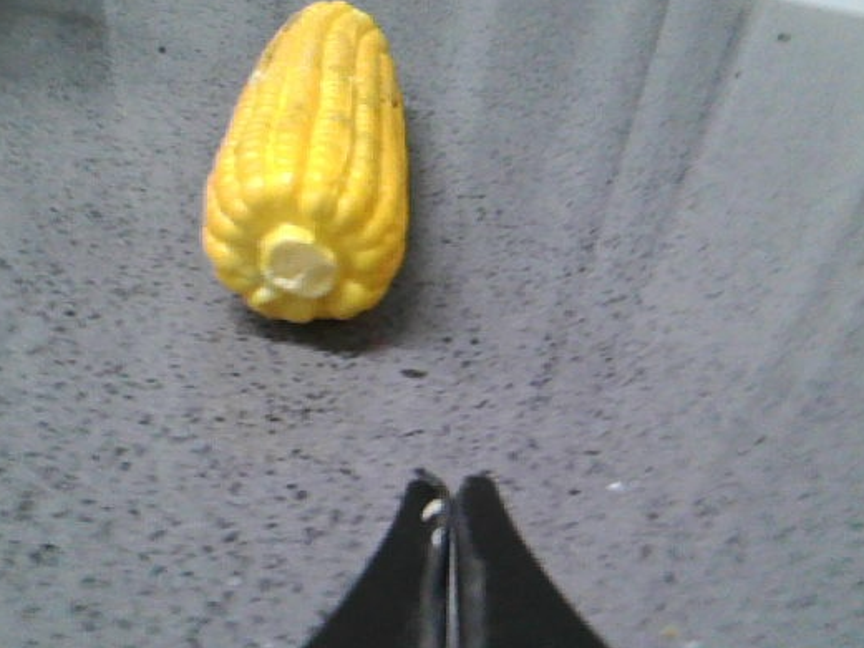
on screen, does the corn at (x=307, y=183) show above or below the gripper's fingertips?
Above.
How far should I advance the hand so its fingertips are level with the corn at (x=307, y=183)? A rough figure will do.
Approx. 3in.
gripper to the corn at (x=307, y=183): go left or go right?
Left.
